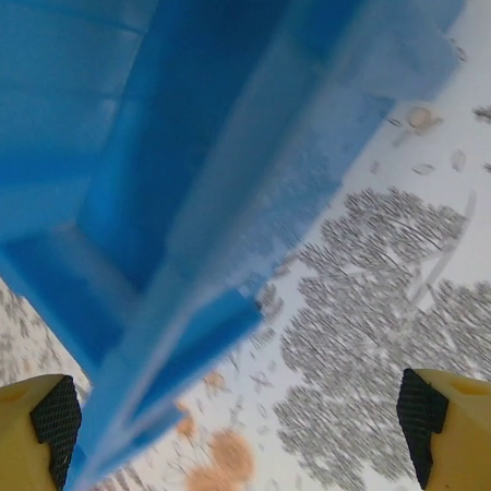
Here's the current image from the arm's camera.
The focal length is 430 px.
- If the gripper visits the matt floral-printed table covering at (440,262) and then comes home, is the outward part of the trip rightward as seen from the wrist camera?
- yes
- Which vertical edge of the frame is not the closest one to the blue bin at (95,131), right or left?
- right
